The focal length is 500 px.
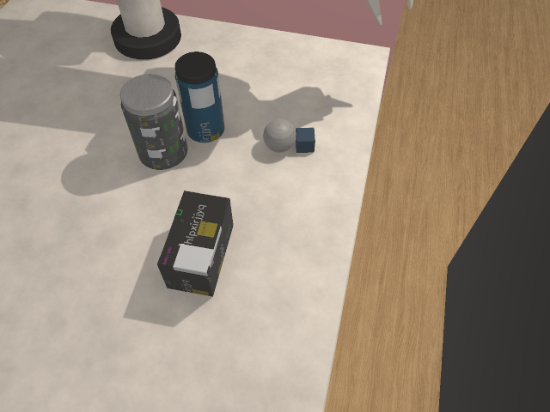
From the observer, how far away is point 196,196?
725 millimetres

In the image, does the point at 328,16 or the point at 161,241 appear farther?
the point at 328,16

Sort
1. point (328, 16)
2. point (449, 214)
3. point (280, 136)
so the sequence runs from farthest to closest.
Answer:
point (449, 214) → point (328, 16) → point (280, 136)

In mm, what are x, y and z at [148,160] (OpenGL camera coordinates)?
(-209, 76, -825)

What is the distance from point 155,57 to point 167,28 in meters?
0.063

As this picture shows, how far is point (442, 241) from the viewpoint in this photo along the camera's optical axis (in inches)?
68.25

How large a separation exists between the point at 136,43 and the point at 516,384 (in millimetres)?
972

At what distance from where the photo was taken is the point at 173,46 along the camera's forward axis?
3.326 feet

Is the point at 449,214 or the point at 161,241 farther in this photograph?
the point at 449,214

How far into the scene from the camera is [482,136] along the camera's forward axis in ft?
6.580

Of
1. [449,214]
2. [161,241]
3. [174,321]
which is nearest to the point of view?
[174,321]

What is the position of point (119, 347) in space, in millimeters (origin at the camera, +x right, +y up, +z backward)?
(-212, -192, -679)

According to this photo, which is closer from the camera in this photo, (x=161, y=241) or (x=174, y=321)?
(x=174, y=321)

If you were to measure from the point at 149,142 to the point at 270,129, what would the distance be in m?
0.197

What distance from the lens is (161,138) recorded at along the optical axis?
0.782m

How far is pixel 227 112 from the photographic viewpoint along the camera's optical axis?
0.926m

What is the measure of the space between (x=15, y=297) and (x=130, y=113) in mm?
313

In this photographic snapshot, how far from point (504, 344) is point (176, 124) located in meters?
0.787

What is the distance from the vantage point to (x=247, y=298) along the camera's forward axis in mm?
719

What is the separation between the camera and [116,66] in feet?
3.266

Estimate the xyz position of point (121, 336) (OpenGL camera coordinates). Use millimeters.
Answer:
(-211, -179, -688)

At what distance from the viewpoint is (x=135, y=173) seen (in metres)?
0.845

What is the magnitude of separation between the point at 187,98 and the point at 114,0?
1.833ft
